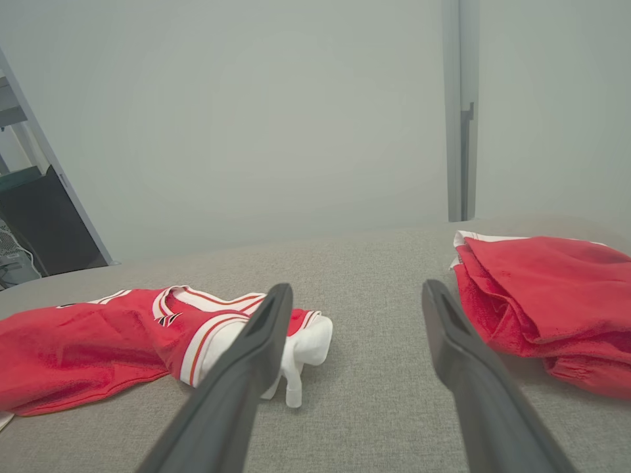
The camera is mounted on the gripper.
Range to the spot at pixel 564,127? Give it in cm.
67 centimeters

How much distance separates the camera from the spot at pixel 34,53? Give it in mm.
798 millimeters

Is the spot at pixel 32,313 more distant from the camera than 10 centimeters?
yes

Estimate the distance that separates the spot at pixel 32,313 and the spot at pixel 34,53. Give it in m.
0.76 meters

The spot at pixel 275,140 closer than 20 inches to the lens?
no

